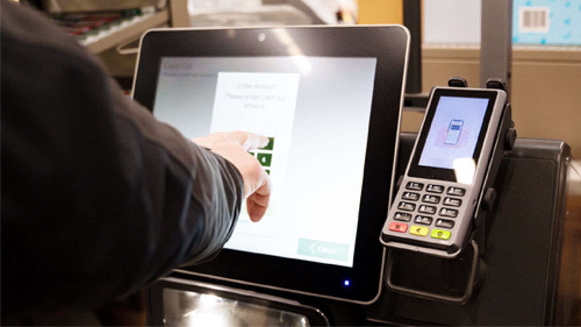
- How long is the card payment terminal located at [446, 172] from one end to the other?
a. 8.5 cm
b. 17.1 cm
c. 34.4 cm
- b
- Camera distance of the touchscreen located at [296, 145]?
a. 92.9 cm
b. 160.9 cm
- a
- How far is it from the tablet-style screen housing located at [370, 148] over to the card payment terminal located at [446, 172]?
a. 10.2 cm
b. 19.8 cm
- a
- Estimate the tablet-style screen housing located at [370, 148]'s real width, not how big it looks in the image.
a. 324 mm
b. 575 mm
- a
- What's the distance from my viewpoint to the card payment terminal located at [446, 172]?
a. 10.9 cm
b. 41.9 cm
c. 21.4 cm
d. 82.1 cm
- d
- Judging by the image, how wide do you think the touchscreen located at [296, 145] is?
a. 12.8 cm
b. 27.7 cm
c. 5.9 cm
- b
